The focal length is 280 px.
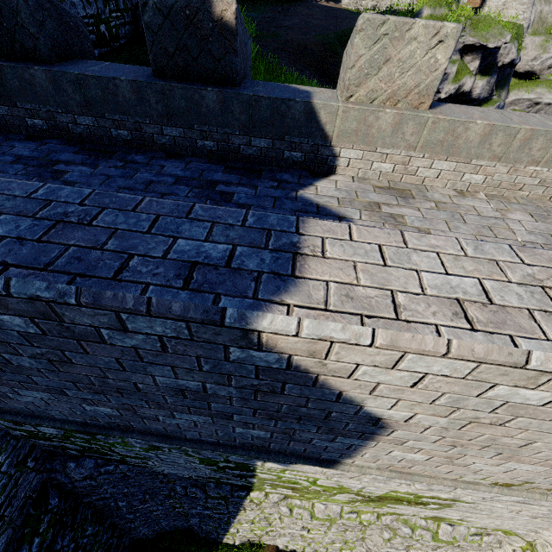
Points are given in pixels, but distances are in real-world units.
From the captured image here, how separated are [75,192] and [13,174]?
10.6ft

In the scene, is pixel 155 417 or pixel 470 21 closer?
pixel 155 417

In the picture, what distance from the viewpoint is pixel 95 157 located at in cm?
456

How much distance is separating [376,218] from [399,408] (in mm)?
2776

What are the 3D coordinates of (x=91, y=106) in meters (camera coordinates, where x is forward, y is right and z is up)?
(4.51, -3.01, 2.77)

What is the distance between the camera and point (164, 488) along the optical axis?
9.14 metres

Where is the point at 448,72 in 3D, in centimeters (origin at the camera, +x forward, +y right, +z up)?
(1761, 1103, 1296)

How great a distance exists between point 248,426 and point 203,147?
14.3 feet

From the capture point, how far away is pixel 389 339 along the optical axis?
4.47 feet

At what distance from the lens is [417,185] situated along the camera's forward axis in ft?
15.6

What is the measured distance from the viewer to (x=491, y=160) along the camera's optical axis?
14.5ft

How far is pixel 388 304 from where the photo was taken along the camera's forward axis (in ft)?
4.86

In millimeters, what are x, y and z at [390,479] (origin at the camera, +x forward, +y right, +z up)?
(5668, 2347, -4189)

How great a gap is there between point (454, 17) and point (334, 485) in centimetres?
2526

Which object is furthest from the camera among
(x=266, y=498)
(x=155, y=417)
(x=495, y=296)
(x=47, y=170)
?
(x=266, y=498)

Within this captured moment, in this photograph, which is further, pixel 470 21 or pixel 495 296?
pixel 470 21

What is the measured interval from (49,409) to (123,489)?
867 cm

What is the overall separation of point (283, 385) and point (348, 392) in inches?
16.9

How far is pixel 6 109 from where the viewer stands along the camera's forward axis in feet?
15.4

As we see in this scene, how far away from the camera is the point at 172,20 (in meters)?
3.85

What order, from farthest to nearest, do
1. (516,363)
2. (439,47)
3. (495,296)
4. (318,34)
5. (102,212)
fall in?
(318,34) → (439,47) → (102,212) → (495,296) → (516,363)

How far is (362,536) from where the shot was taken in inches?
420

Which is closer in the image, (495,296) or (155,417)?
(495,296)
